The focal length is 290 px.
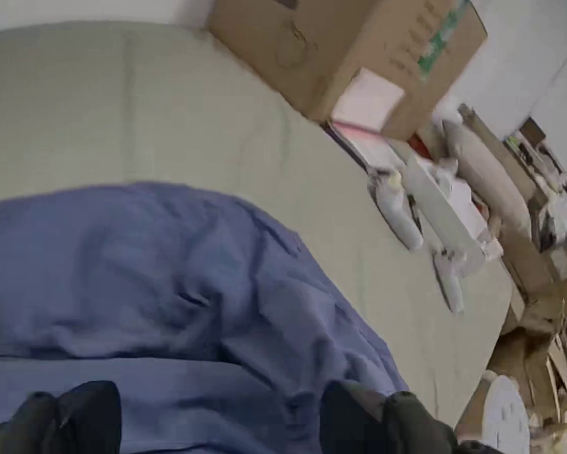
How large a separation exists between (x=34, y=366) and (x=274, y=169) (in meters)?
0.382

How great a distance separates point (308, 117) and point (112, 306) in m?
0.564

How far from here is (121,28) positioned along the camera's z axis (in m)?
0.594

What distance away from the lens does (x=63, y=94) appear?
33.2 cm

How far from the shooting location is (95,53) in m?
0.451

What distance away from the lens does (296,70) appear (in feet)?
2.038

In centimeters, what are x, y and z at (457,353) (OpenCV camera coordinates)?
(29.4, 19.0, 39.9)

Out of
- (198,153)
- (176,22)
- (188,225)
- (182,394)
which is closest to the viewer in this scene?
(182,394)

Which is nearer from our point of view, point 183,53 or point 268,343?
point 268,343

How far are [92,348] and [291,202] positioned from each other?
0.300m

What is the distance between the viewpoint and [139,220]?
0.245 m

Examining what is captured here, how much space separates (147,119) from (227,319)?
12.40 inches

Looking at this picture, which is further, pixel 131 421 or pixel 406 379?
pixel 406 379

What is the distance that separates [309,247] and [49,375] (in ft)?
1.001

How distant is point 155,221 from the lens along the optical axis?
253 mm

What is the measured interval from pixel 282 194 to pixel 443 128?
1015 millimetres

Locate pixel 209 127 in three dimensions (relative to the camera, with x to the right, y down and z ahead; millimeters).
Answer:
(-107, -156, 424)

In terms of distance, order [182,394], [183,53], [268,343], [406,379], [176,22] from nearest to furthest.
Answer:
[182,394]
[268,343]
[406,379]
[183,53]
[176,22]

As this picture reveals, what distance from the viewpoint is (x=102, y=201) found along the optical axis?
9.46 inches

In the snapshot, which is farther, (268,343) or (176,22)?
(176,22)

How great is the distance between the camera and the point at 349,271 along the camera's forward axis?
374 mm

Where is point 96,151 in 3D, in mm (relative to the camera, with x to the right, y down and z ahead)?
(-217, -97, 293)

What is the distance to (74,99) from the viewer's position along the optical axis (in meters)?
0.335
